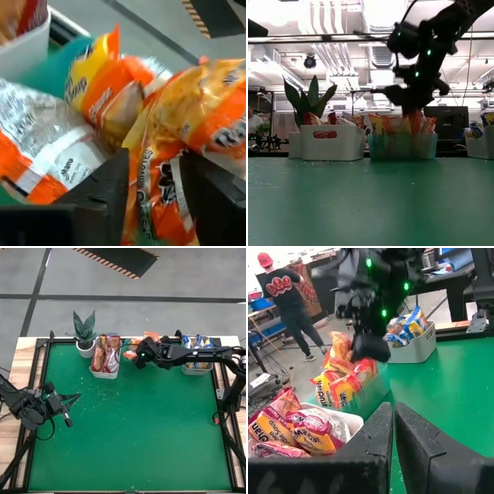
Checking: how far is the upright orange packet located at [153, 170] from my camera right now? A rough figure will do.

9 cm

